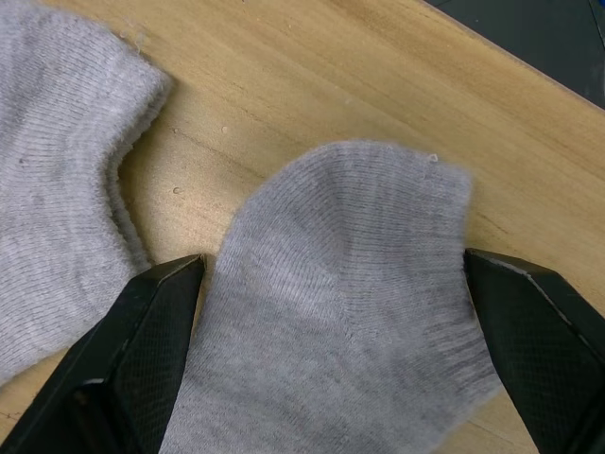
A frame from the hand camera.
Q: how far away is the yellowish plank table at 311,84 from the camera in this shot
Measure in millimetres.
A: About 103 millimeters
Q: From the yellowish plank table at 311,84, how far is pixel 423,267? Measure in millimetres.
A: About 59 millimeters
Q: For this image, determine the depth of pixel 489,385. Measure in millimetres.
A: About 99 millimeters
